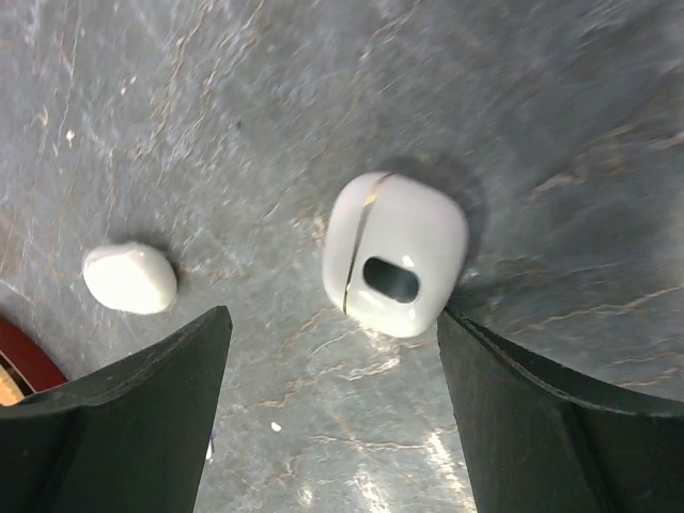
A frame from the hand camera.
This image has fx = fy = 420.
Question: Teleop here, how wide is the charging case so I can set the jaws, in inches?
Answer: Approximately 1.7 in

